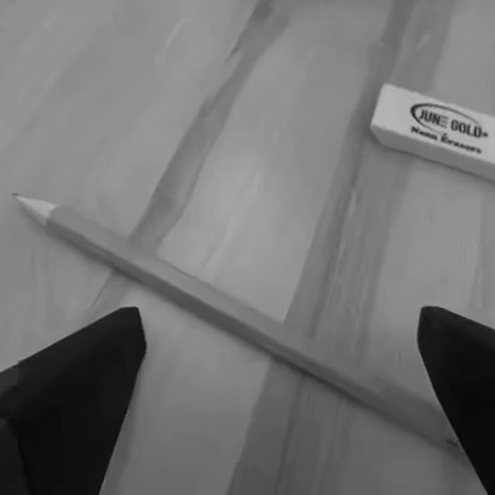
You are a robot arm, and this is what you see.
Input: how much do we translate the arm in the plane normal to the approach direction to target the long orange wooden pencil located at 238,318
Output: Left 1.1 centimetres, up 0.4 centimetres
